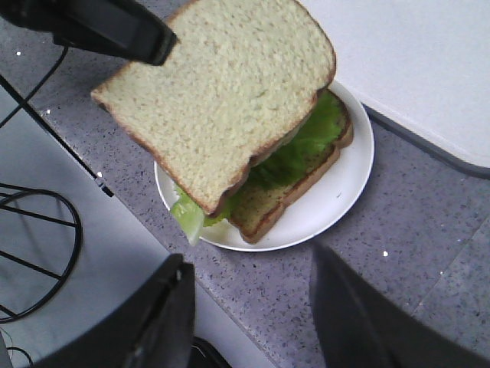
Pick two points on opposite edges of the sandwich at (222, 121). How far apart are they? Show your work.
Real size ≈ 13.7 cm
Opposite edges: (159, 165), (331, 47)
Size in pixels = √((331 - 159)² + (165 - 47)²) = 209 px
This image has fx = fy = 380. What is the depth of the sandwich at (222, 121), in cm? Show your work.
Depth = focal length · real size / size in pixels = 380 · 13.7 / 209 = 24.9 cm
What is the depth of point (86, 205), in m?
1.251
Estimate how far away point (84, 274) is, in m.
1.323
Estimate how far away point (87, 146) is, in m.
0.376
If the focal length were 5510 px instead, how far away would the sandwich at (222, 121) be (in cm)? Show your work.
Depth = focal length · real size / size in pixels = 5510 · 13.7 / 209 = 361.2 cm
